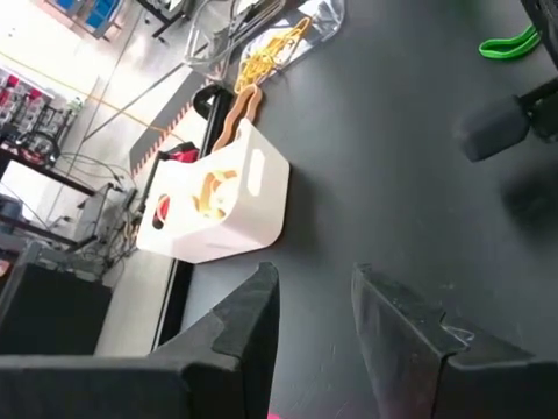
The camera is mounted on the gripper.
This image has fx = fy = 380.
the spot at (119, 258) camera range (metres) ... 2.84
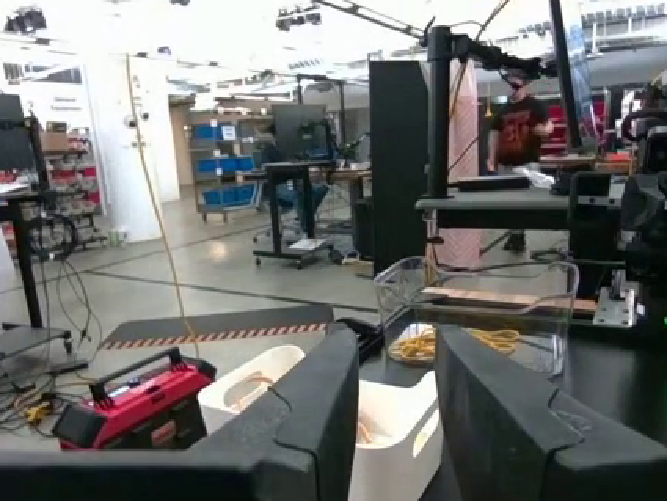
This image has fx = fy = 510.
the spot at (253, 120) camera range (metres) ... 5.94
